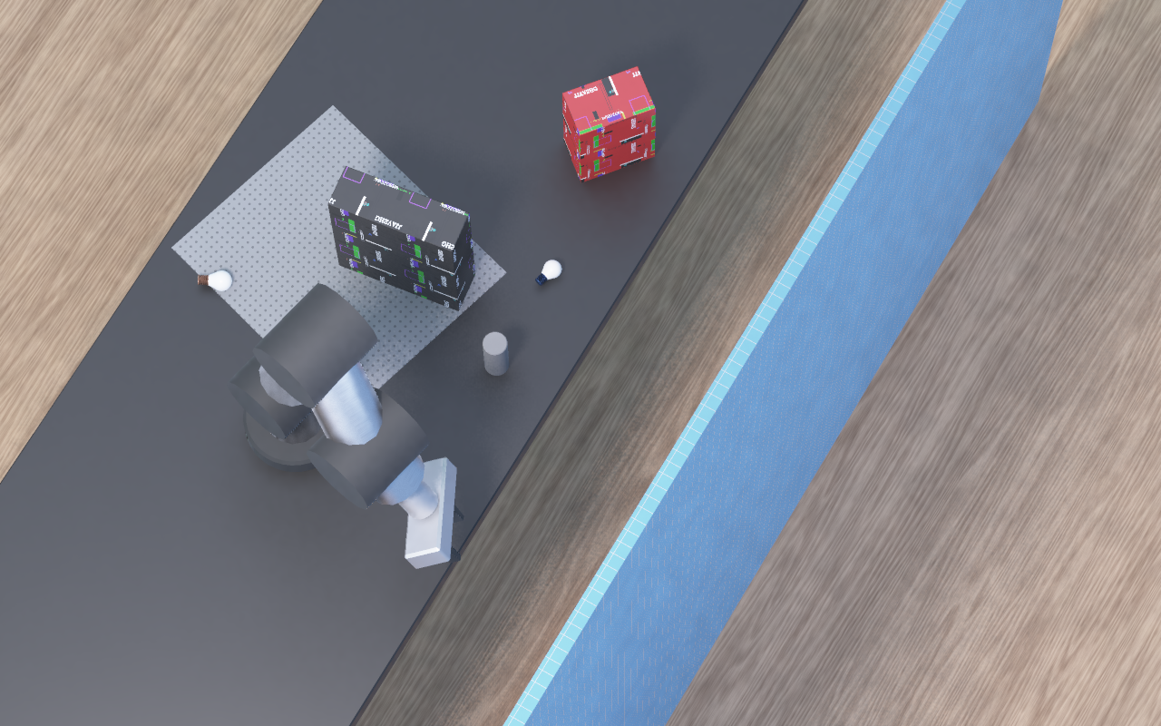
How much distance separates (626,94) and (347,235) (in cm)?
39.6

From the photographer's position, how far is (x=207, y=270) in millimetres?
5217

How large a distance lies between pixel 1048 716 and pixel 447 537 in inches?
45.49

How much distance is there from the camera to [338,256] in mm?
5184

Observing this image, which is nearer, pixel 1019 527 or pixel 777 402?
pixel 777 402

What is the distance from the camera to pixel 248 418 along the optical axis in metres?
5.111

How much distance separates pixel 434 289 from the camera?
5154 millimetres

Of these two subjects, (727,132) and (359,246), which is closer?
(359,246)

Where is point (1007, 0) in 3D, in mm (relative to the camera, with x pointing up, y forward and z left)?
(460, 5120, -542)

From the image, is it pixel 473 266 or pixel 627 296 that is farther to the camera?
pixel 627 296

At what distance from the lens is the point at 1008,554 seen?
573.3cm

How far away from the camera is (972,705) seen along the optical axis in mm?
5659

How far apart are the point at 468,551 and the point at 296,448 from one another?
0.695 metres

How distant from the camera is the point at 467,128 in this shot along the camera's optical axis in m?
5.281

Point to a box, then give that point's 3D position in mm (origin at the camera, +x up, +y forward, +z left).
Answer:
(609, 124), at (302, 5108, -36)

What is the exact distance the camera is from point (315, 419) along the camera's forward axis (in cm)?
505.7

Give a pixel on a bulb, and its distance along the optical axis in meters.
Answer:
(549, 271), 5.190 meters

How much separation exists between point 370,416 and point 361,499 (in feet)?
0.339

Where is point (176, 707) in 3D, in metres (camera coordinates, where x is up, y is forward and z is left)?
(-0.429, 5.021, 0.504)
